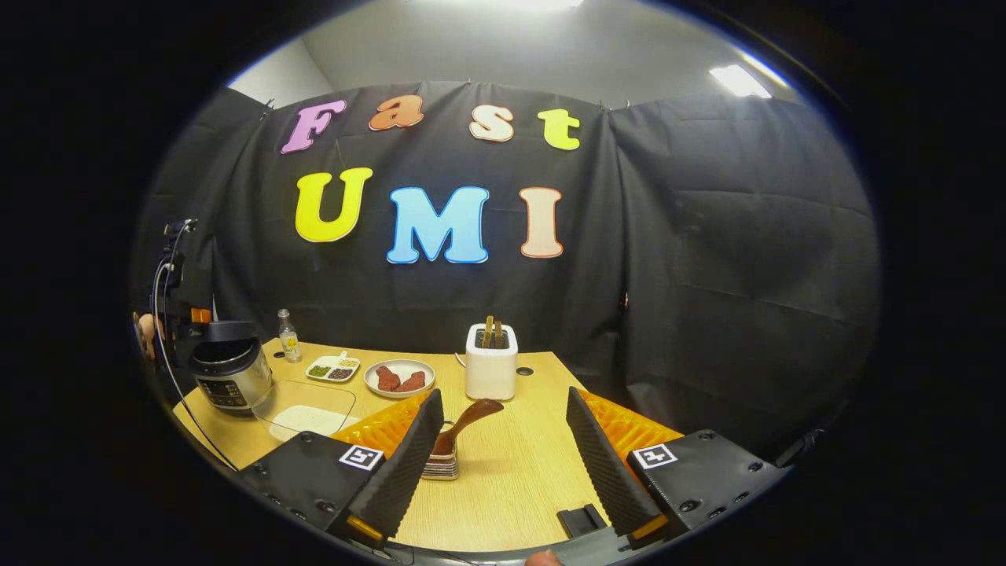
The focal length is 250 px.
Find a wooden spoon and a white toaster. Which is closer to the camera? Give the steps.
Wooden spoon: at (464, 417), depth: about 29.7 cm
White toaster: at (490, 365), depth: about 56.3 cm
Compare the depths: 29.7 < 56.3
Answer: wooden spoon
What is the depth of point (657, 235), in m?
0.851
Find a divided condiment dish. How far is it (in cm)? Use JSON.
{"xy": [332, 368], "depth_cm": 61.6}
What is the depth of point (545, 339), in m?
1.005
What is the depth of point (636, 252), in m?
0.932
